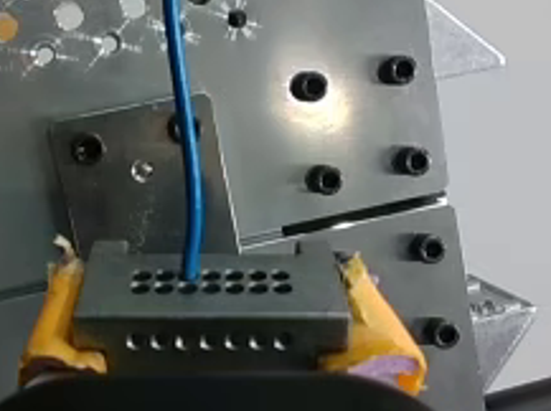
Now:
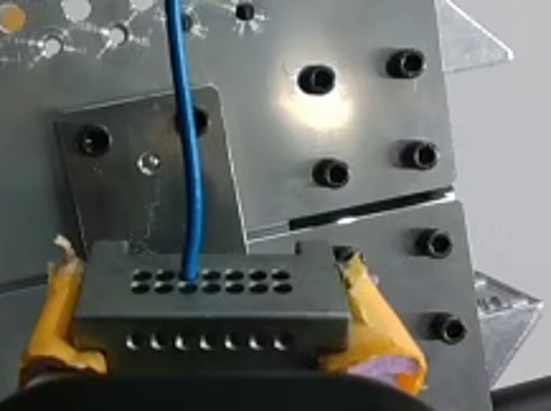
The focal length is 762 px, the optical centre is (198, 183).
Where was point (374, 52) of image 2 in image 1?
[366, 58]
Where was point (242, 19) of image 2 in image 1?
[234, 26]
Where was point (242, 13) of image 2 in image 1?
[234, 21]
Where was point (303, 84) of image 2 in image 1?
[295, 92]
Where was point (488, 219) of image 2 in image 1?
[482, 223]
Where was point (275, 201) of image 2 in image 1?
[268, 207]
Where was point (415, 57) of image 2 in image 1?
[406, 63]
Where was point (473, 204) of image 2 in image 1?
[468, 207]
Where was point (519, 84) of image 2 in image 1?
[511, 89]
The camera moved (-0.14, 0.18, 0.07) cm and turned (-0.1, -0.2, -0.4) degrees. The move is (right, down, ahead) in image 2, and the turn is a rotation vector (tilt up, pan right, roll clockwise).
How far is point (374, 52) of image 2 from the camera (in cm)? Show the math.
Match in image 1: (366, 58)
Lens distortion: small
Without the rotation = (366, 58) rotated by (0.1, 0.2, 0.4) degrees = (370, 58)
Shift in y = 58 - 52 = 6 px, too small to triangulate
Estimated depth ≈ 24.6 cm
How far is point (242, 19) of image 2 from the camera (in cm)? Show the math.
Match in image 1: (234, 26)
Lens distortion: small
Without the rotation = (234, 26) rotated by (0.1, 0.2, 0.4) degrees = (238, 25)
Shift in y = 25 - 19 = 6 px, too small to triangulate
Estimated depth ≈ 23.8 cm
